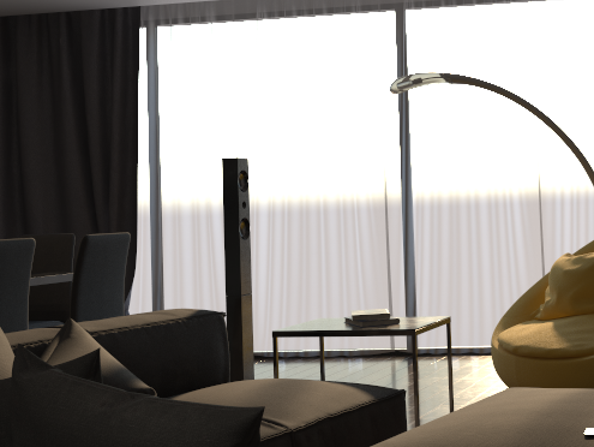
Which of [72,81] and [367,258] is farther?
[72,81]

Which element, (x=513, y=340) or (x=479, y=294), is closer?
(x=513, y=340)

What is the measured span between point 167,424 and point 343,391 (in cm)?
202

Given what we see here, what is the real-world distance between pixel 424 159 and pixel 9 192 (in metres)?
3.05

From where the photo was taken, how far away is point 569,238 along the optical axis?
7.08 metres

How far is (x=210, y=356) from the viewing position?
13.6 ft

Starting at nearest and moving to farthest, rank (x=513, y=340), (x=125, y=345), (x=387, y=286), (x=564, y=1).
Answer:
(x=125, y=345), (x=513, y=340), (x=564, y=1), (x=387, y=286)

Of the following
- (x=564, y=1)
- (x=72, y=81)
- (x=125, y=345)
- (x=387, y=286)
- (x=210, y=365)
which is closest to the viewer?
(x=125, y=345)

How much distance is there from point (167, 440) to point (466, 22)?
5.95 m

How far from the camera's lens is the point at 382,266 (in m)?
7.52

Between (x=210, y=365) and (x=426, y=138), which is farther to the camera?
(x=426, y=138)

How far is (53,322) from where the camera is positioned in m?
6.29

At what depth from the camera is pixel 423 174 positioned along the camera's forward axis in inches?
291

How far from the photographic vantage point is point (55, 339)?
3544 millimetres

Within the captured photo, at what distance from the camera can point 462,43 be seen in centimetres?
733

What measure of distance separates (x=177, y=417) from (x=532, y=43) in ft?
19.3

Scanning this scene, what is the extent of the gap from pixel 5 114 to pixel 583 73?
422 centimetres

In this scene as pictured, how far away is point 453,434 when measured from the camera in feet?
9.39

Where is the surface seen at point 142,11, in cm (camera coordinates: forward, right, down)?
(808, -111, -156)

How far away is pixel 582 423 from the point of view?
9.04ft

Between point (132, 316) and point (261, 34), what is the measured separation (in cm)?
409

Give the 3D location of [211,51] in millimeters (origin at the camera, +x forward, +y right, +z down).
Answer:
(7948, -609, -1261)

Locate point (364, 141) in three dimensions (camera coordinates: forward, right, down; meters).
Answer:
(7.58, 0.47, -0.58)
